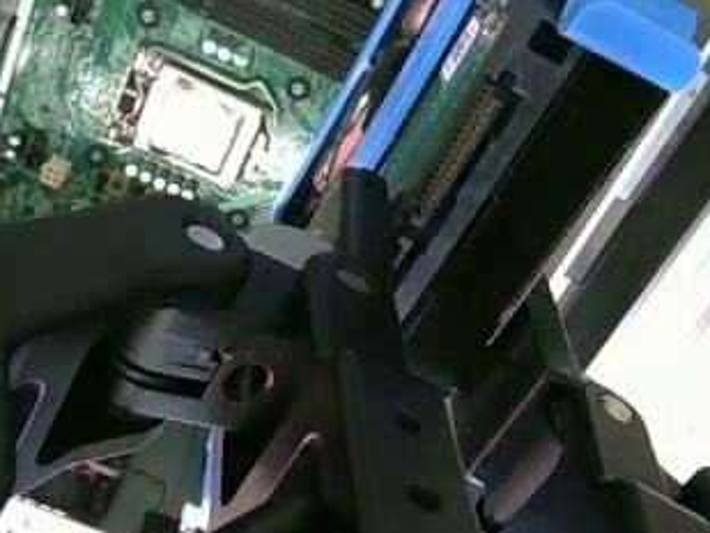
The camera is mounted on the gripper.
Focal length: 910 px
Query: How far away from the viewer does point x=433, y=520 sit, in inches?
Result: Looks like 3.1 inches.
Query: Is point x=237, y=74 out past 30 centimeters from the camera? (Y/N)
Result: Y
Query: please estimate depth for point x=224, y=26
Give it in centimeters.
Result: Depth: 42.0 centimeters.
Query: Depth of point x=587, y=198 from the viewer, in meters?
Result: About 0.132 meters.
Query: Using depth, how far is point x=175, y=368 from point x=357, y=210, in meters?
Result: ~0.045 meters
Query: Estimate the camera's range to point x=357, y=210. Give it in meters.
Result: About 0.144 meters.
